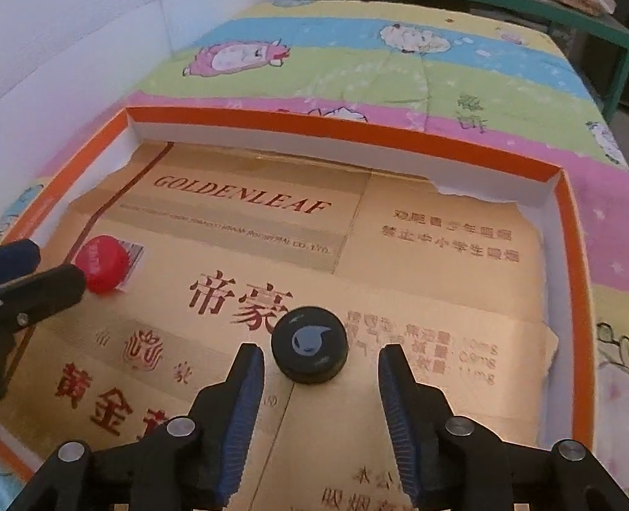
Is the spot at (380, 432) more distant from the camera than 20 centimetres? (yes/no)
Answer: No
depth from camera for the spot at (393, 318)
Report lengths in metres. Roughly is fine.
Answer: 0.16 metres
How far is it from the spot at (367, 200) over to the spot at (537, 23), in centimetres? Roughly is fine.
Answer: 155 centimetres
